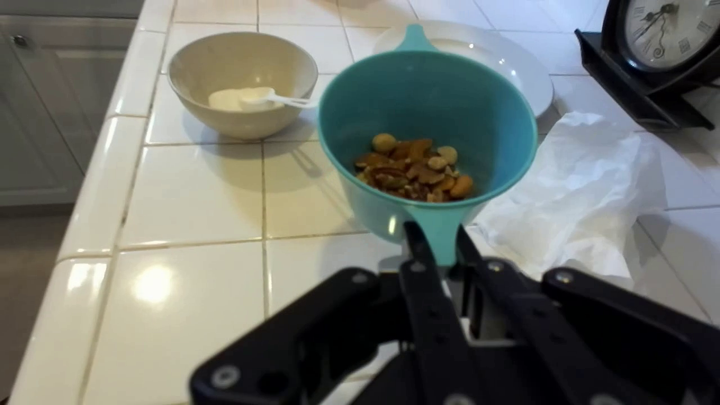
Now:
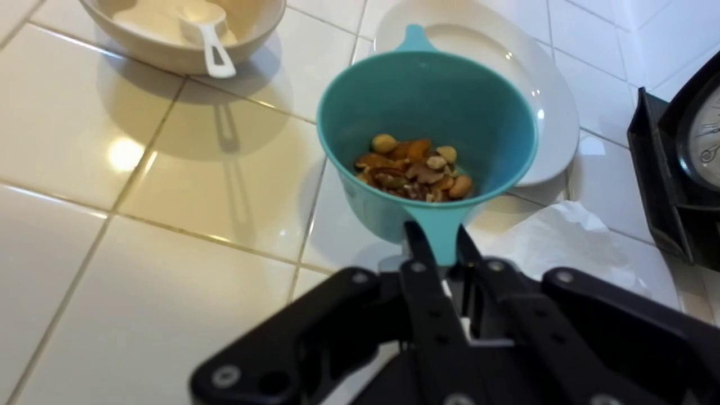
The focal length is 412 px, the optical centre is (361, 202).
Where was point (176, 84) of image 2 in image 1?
[258, 148]
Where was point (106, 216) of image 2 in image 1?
[261, 243]
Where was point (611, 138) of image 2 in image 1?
[573, 73]
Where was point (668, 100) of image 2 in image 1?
[600, 29]
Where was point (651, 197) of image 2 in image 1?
[625, 99]
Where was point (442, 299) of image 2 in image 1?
on the gripper
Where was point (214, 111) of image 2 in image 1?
[292, 155]
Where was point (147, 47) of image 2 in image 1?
[246, 120]
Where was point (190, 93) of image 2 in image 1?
[270, 150]
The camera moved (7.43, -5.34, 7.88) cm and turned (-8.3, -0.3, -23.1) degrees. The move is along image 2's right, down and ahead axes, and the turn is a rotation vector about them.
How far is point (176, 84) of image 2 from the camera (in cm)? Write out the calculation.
Same point in image 1: (258, 148)
Lens distortion: small
Without the rotation = (258, 148) rotated by (8.3, 0.3, 23.1) degrees = (299, 50)
Parallax in x = 299 - 176 = 123 px
Pixels from centre = 299 - 361 = -62 px
Depth = (focal length * move right - pixels from centre * move ahead) / parallax = (412 * 7.43 - (-62) * 7.88) / 123 = (3061.16 - (-488.56)) / 123 = 3549.72 / 123 = 28.9 cm
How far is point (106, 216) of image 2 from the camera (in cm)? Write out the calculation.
Same point in image 1: (261, 243)
Lens distortion: small
Without the rotation = (261, 243) rotated by (8.3, 0.3, 23.1) degrees = (267, 143)
Parallax in x = 267 - 106 = 161 px
Pixels from centre = 267 - 361 = -94 px
Depth = (focal length * move right - pixels from centre * move ahead) / parallax = (412 * 7.43 - (-94) * 7.88) / 161 = (3061.16 - (-740.72)) / 161 = 3801.88 / 161 = 23.6 cm
